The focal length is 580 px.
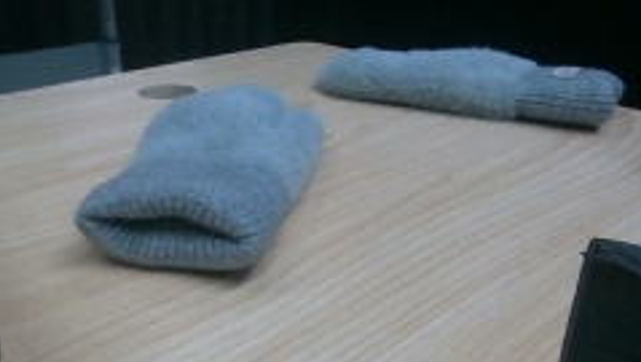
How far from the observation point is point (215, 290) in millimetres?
230

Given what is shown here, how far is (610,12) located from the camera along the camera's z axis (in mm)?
704

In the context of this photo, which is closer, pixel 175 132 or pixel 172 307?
pixel 172 307

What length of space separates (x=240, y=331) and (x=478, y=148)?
245 mm

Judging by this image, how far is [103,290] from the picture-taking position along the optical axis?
0.22 metres

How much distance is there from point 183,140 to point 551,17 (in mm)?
609

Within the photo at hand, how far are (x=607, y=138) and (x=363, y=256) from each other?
24.8 centimetres

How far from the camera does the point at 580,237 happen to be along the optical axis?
0.968 ft

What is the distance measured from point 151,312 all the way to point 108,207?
0.05 meters

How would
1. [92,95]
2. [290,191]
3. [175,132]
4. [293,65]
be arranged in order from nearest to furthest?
[290,191]
[175,132]
[92,95]
[293,65]

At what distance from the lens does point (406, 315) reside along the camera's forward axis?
8.91 inches

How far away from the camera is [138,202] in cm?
22.8

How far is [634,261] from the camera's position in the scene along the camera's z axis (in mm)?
82

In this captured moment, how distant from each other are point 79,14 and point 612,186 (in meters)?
1.82

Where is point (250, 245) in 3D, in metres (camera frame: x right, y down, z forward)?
(-0.028, 0.026, 0.231)

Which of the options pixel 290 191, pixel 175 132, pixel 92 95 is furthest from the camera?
pixel 92 95

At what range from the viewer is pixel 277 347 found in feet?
0.66

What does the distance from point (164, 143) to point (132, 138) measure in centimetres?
10.7

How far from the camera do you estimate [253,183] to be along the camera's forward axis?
0.816ft

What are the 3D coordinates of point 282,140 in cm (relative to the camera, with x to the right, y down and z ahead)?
(-2.1, -2.1, 31.5)

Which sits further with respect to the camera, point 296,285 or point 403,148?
point 403,148

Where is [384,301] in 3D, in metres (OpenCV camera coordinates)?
(0.025, 0.048, 0.234)

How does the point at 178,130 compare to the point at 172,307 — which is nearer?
the point at 172,307
